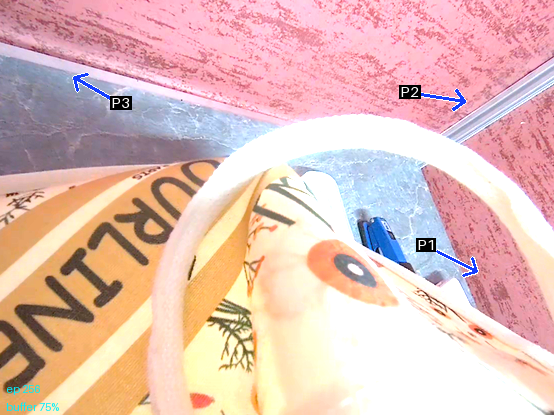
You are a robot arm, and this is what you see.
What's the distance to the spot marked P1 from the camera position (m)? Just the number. 0.774
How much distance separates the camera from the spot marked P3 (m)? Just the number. 0.366
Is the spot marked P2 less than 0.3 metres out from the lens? Nope.
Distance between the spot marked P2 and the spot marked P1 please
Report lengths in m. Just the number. 0.347
